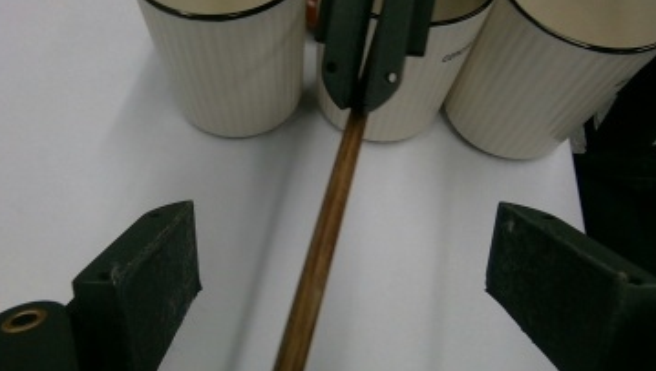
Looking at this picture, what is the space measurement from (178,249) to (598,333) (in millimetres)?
82

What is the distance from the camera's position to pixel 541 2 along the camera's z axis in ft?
0.692

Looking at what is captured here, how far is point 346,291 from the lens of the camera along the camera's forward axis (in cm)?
21.7

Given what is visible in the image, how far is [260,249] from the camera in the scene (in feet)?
0.738

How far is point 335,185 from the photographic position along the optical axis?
113 millimetres

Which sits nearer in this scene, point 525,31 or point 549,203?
point 525,31

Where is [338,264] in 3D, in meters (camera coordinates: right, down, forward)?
(0.006, 0.045, 0.225)

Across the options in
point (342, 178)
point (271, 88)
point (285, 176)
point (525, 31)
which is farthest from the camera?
point (285, 176)

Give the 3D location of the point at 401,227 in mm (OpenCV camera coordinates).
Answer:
(43, 25, 239)

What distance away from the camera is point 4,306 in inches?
7.83

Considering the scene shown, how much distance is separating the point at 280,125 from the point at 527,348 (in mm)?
195

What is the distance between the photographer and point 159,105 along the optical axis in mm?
270

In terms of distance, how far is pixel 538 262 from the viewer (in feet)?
0.278

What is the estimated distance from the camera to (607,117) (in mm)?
497

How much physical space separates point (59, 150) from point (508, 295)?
0.269 meters

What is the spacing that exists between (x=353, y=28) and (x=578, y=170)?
354 millimetres

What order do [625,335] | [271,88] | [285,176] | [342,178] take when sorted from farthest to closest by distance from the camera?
[285,176] > [271,88] > [342,178] > [625,335]

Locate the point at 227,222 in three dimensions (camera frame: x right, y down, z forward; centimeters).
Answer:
(-6.0, 2.2, 23.2)

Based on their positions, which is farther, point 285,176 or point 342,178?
point 285,176

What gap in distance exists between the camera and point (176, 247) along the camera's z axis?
0.085 metres

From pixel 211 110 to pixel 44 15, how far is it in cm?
19.5

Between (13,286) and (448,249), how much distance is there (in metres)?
0.243

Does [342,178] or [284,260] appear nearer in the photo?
[342,178]
